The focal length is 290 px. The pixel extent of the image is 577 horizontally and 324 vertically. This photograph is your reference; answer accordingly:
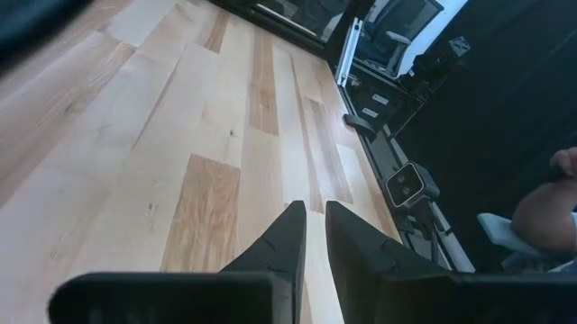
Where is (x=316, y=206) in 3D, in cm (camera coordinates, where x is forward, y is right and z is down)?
(29.1, 2.6, 4.1)

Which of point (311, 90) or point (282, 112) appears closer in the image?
point (282, 112)

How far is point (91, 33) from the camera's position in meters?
0.312

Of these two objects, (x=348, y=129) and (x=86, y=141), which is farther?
(x=348, y=129)

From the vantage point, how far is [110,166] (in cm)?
21.0

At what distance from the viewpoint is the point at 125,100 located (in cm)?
26.6

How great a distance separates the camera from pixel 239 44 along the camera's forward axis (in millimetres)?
496

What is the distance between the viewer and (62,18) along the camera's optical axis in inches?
12.11

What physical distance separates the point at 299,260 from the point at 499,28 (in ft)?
9.261

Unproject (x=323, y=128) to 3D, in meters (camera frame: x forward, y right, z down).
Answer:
(0.420, 0.047, -0.053)

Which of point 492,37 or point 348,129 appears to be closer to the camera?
point 348,129

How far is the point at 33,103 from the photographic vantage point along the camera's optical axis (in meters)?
0.216

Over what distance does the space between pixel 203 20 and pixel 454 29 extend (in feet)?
9.360

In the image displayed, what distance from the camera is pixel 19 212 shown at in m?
0.161

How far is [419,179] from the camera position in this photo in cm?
32.2

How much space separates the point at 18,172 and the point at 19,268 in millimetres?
65

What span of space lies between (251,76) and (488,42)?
2.537 meters
